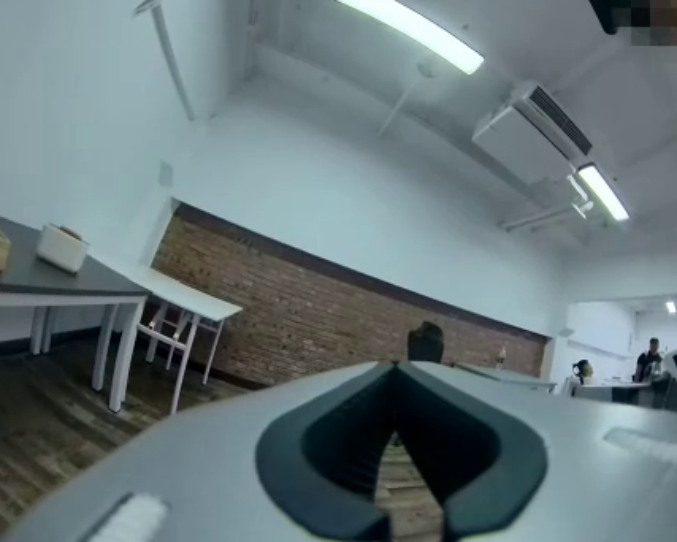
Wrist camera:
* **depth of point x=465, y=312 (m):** 2.45
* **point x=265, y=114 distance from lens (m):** 2.03
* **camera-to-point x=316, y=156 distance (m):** 2.12
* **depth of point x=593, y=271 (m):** 2.17
